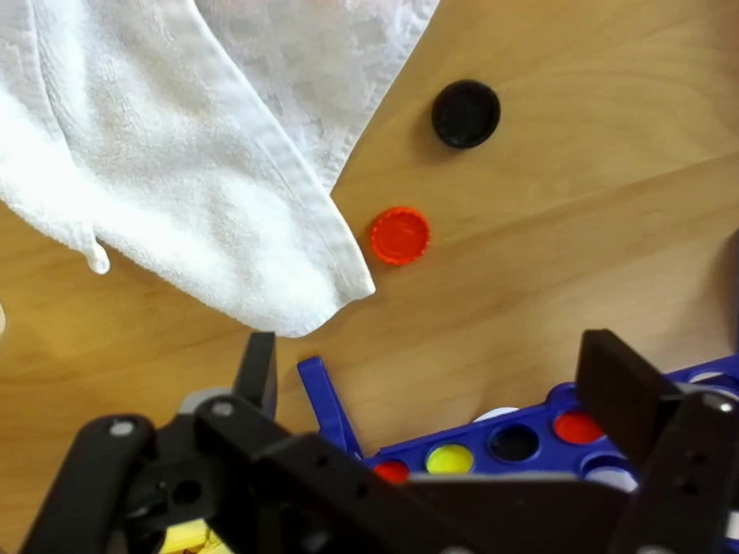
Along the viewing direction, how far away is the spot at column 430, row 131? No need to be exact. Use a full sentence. Looking through the camera, the spot at column 430, row 131 is about 278 millimetres away.
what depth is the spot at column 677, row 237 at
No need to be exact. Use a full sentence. From where the picture was taken, the spot at column 677, row 237 is about 329 millimetres away.
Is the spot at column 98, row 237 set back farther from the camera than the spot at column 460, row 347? no
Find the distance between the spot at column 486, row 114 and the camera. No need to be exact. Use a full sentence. The spot at column 486, row 114 appears at a camera distance of 272 millimetres.
